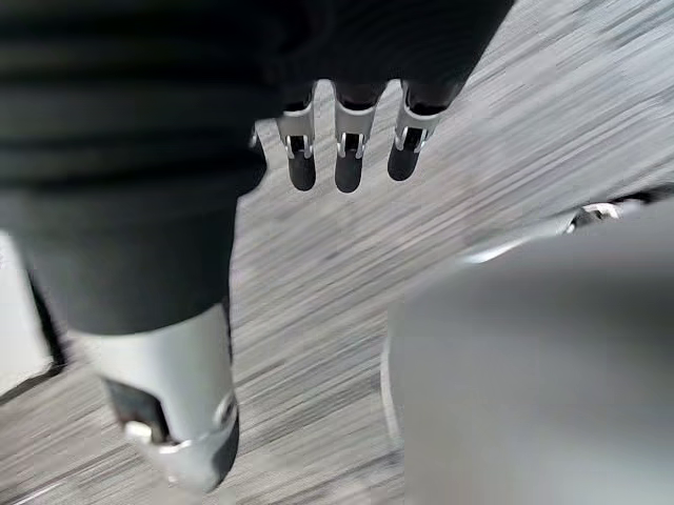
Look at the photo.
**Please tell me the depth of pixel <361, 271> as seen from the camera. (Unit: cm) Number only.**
57.0

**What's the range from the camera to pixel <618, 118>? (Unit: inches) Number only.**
19.8

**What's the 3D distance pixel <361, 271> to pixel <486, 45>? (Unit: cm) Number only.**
49.8

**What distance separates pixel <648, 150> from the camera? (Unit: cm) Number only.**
48.1

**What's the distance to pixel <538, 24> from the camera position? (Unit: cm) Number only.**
57.3

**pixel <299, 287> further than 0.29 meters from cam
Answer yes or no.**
Yes

